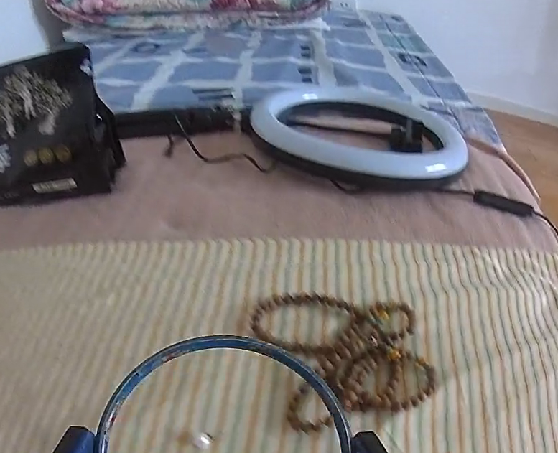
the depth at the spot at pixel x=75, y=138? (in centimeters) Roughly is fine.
Approximately 39 centimeters.
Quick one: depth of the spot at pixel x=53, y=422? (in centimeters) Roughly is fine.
It's 22 centimeters away.
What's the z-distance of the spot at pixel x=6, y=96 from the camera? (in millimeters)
Approximately 371 millimeters.
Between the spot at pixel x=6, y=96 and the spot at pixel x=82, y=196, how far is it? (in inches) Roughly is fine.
Looks like 5 inches.
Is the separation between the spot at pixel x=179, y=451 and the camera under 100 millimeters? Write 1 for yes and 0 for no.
0
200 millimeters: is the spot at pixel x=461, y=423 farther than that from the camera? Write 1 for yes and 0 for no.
1
